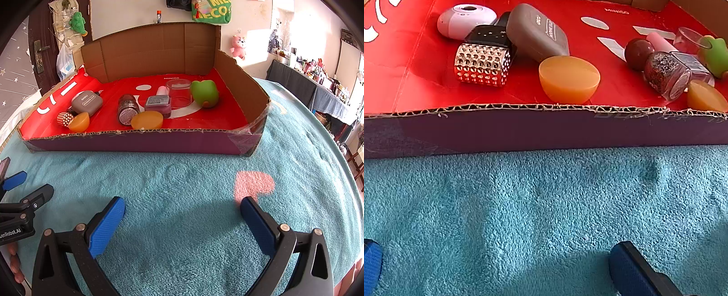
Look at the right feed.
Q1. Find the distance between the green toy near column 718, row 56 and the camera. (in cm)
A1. 23.0 cm

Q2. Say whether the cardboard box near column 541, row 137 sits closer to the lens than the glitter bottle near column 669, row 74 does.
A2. yes

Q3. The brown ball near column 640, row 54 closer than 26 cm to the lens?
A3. yes

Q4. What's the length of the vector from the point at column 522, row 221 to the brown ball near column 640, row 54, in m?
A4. 0.159 m

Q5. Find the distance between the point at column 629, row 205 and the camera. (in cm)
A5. 13.3 cm

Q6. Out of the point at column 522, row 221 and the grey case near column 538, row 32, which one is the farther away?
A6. the grey case near column 538, row 32

